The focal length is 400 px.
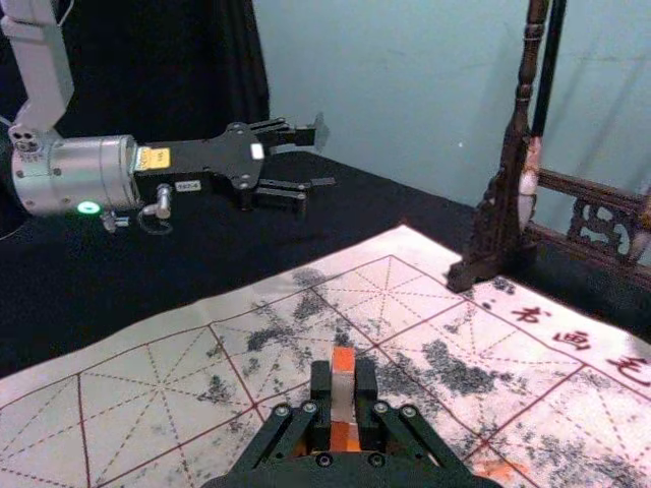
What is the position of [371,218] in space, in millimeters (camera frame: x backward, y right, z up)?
(-513, 62, 34)

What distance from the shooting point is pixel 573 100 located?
38.2 centimetres

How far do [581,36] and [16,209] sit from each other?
0.496 m

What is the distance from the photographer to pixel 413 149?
582 millimetres

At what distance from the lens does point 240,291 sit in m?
0.385

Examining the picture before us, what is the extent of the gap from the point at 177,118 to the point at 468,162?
62.2cm

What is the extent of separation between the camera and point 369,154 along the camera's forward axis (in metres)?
0.667

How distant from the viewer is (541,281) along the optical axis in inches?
14.13

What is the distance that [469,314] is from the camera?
32.8 cm

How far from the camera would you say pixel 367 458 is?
10.0 centimetres

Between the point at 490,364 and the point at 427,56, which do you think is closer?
the point at 490,364

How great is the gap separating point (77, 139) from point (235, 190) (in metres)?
0.121

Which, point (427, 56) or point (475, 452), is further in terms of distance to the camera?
point (427, 56)

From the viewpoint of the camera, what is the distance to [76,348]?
32.6 centimetres

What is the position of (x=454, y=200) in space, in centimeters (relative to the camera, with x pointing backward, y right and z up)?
(-54.2, 17.8, 5.9)

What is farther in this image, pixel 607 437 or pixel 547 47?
pixel 547 47

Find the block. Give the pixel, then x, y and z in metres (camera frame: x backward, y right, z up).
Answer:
(343, 386), at (-0.149, 0.008, -0.053)

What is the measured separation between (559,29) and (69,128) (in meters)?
0.807
